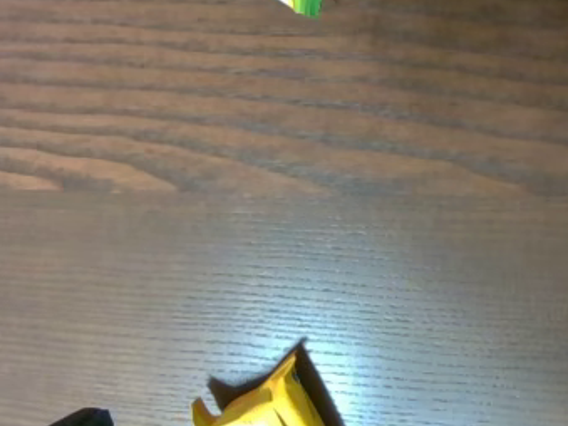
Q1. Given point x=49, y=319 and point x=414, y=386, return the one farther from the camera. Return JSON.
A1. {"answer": "point x=49, y=319"}

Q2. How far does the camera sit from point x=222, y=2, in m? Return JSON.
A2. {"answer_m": 0.256}

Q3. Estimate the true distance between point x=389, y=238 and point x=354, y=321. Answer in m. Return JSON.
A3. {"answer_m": 0.043}

